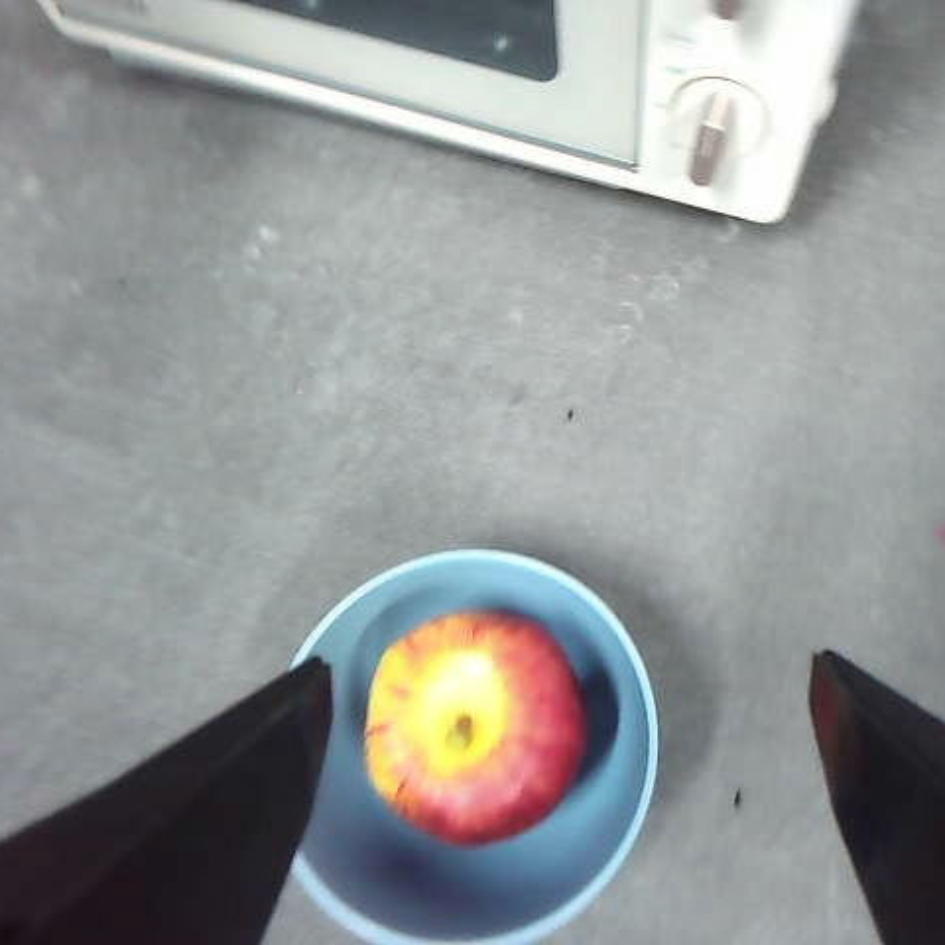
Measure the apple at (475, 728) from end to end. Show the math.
Physical span ≈ 6.7 cm
Edge pixels: (475, 613), (475, 843)
Span in pixels = 843 - 613 = 230 px
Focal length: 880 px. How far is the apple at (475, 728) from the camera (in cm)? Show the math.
Distance from the camera = focal length × physical span / span in pixels = 880 × 6.7 / 230 = 25.6 cm
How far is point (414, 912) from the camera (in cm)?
27.0
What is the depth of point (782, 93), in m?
0.316
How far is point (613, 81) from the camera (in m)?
0.342
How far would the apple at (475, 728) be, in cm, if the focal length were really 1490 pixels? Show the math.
Distance from the camera = focal length × physical span / span in pixels = 1490 × 6.7 / 230 = 43.4 cm
